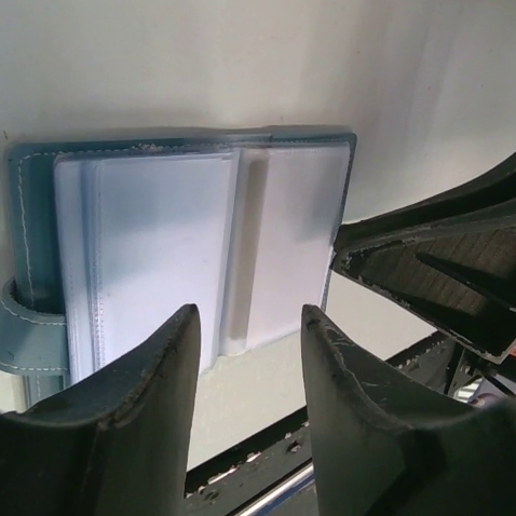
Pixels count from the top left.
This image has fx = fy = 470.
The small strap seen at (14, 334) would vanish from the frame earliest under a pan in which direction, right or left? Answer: right
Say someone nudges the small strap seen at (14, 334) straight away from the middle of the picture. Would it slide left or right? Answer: left
